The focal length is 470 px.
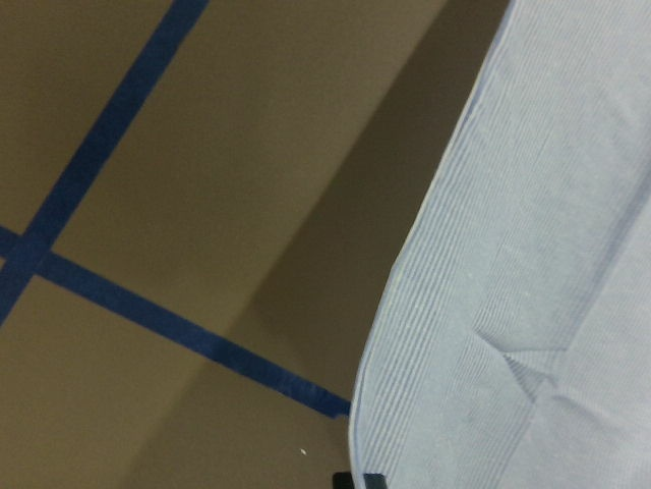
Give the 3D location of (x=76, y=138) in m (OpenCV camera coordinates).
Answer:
(-0.093, -0.041, 0.176)

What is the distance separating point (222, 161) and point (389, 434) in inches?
5.54

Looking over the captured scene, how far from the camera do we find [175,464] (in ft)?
0.647

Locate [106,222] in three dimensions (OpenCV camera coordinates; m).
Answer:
(-0.084, -0.009, 0.182)

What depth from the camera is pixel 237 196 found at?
195 millimetres

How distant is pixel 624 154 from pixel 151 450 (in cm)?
27.0

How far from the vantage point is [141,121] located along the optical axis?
182mm

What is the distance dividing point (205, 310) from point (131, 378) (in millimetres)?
39

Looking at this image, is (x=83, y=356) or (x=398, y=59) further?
(x=398, y=59)

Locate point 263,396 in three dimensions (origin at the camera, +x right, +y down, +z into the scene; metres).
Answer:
(-0.027, 0.065, 0.205)

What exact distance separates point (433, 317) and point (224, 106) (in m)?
0.132

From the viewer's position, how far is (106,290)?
18.3 cm

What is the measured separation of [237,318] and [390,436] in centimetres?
8.8

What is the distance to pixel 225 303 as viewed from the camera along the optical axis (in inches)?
7.76

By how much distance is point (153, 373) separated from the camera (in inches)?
7.54

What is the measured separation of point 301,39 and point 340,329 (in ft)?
0.411

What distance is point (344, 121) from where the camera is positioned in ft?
0.670

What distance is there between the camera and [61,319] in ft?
0.591

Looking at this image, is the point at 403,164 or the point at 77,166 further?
the point at 403,164

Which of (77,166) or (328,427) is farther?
(328,427)

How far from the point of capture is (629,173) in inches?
9.87
